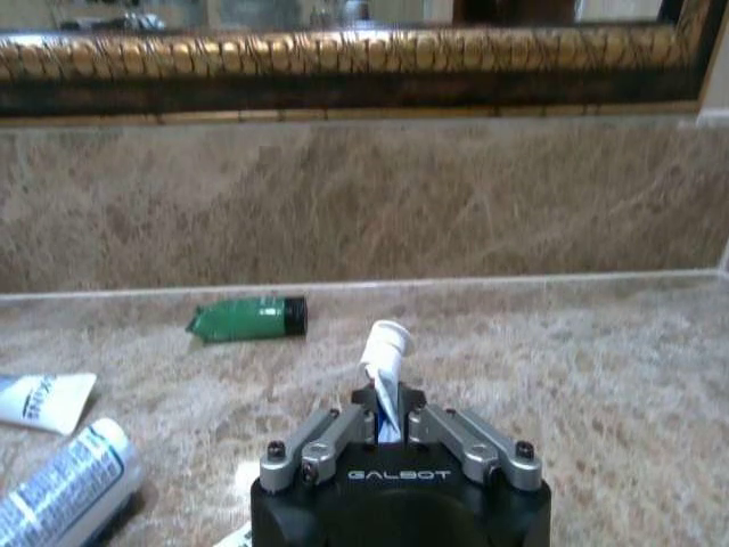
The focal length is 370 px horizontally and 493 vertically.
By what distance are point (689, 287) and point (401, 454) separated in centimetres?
39.2

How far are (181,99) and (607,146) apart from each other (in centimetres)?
38.6

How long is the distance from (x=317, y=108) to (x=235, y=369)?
0.180 m

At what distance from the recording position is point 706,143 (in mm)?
346

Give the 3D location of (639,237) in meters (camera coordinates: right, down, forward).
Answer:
(0.279, -0.035, 0.377)

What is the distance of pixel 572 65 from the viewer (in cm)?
30.7

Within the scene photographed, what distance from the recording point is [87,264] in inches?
14.38

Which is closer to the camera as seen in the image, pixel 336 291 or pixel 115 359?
pixel 115 359

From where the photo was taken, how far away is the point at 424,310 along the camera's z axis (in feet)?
1.152

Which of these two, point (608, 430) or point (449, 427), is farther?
point (608, 430)

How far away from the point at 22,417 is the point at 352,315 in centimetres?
24.5

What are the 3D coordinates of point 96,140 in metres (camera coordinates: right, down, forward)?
(-0.240, -0.094, 0.326)

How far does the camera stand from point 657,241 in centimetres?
37.9

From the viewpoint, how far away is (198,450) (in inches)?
9.50

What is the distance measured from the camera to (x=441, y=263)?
379mm

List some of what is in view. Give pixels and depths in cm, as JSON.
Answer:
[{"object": "small white tube", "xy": [381, 354], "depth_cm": 21.9}]

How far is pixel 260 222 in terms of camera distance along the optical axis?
358mm

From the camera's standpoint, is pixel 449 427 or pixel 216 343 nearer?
pixel 449 427
